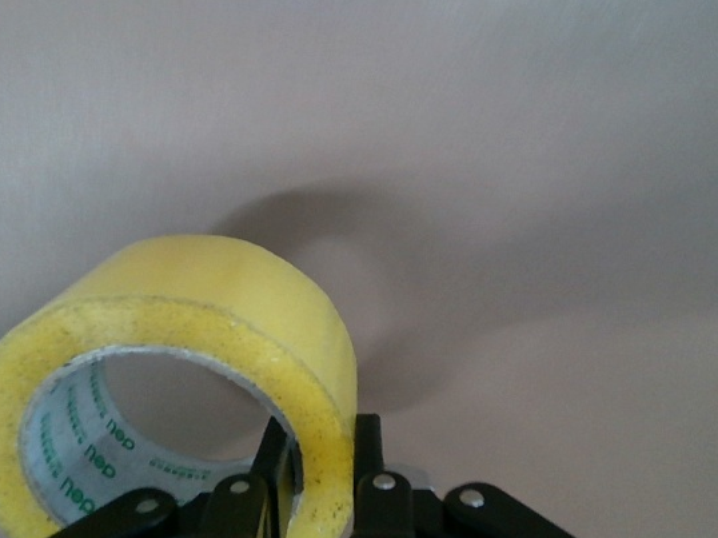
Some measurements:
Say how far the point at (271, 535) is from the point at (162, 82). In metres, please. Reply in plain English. The direct distance between the point at (271, 535) and the point at (162, 82) works out to 0.176 m.
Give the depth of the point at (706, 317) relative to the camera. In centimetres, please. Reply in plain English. In this image, the depth of the point at (706, 317) is roughly 23.4 cm.
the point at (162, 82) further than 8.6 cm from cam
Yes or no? yes
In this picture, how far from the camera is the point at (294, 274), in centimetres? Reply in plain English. The range from the camera to the point at (294, 274) is 15.4 cm.
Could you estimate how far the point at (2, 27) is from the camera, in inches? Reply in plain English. In camera coordinates, the point at (2, 27) has a depth of 8.1 in.
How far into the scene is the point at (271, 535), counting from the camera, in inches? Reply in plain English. Seen from the camera, the point at (271, 535) lies at a depth of 4.9 in.
